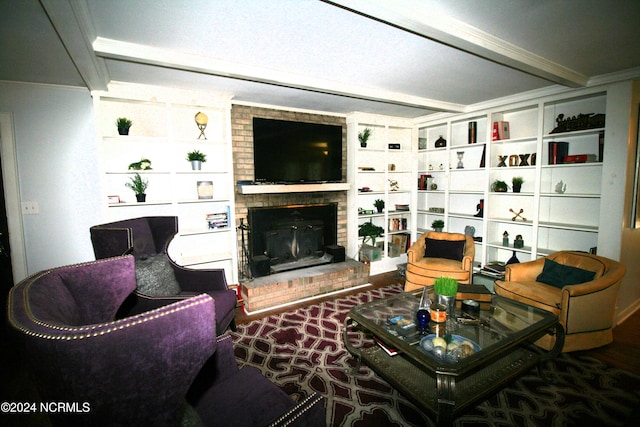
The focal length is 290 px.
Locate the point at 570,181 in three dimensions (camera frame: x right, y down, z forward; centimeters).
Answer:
(317, -40, 364)

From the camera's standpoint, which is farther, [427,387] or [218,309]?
[218,309]

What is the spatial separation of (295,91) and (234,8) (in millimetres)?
1626

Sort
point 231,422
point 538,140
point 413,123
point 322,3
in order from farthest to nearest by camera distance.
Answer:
point 413,123 → point 538,140 → point 322,3 → point 231,422

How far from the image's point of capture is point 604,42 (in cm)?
233

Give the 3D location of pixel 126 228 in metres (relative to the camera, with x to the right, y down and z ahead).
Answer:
(-1.51, 0.12, 2.25)

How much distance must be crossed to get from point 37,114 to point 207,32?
2284 mm

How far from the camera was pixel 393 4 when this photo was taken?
171cm

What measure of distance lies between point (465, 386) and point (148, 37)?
10.8ft

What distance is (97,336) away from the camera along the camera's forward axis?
0.77 metres

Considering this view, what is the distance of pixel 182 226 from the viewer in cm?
369

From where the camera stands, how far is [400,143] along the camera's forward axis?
5.25 m

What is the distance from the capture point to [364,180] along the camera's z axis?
4.99 meters

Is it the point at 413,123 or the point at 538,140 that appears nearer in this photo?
the point at 538,140

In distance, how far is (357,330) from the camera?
2859 millimetres

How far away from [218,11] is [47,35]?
4.15 feet

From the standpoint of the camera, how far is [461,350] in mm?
1819

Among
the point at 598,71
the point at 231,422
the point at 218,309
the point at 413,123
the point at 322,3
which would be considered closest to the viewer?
the point at 231,422

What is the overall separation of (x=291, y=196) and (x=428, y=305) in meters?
2.57

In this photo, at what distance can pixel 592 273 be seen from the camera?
2684mm

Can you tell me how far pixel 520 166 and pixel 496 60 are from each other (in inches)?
78.3

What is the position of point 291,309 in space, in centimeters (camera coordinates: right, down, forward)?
(-34, 115, 345)

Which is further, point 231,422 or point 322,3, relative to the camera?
point 322,3
